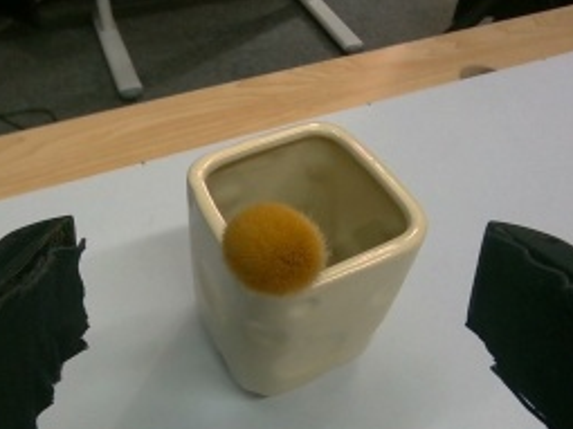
Input: distance between the spot at pixel (284, 304) and the spot at pixel (234, 421) (inches)?
Output: 3.9
Input: What depth does the camera see the cup @ (295, 331) at (inches)?
Output: 7.4
Input: Of the spot at pixel (19, 129) and the ball, which sits deeper in the scene?
Output: spot at pixel (19, 129)
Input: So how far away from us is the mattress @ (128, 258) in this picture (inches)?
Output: No mattress visible.
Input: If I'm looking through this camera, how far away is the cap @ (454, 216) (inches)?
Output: No cap in view.
